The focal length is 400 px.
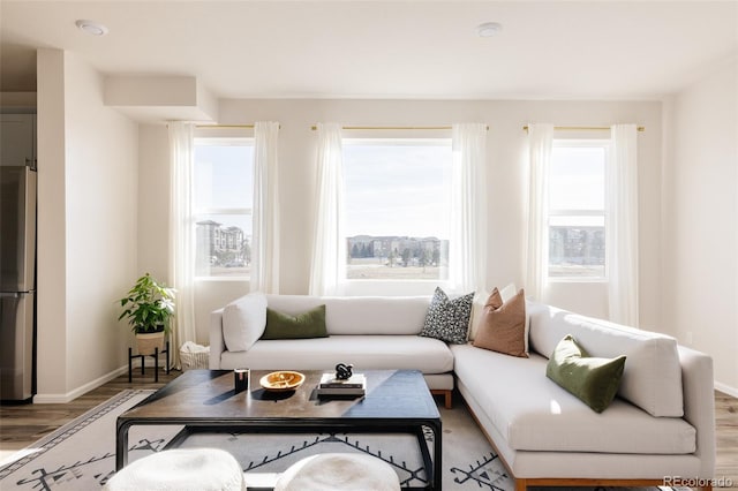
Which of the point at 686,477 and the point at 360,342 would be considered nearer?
the point at 686,477

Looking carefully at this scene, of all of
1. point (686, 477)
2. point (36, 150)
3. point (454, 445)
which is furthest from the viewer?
point (36, 150)

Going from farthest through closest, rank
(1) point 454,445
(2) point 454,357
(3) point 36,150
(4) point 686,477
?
(3) point 36,150, (2) point 454,357, (1) point 454,445, (4) point 686,477

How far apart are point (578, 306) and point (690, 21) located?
2.61 m

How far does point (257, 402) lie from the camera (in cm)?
202

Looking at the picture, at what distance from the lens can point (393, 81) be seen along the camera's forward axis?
12.5 ft

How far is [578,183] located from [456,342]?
2340mm

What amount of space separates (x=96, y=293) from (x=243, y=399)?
94.6 inches

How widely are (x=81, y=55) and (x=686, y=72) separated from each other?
524 cm

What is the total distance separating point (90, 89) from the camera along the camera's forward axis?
3.55m

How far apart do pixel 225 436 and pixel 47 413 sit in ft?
5.00

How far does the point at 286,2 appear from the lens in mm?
2641

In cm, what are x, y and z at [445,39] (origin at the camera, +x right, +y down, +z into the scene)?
(58, -156, 306)

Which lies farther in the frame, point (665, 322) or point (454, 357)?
point (665, 322)

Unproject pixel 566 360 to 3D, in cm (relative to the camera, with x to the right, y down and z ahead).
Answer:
(108, 63, 221)

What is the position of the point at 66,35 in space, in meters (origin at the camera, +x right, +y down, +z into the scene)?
(-2.26, -1.57, 3.02)

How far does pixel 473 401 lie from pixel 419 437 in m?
0.52

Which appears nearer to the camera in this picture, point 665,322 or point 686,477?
point 686,477

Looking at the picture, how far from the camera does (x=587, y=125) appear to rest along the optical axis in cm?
424

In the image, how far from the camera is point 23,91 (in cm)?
399

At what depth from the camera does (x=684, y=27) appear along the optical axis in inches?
114

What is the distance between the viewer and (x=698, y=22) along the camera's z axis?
2.84m

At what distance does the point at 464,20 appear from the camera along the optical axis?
2.81 m
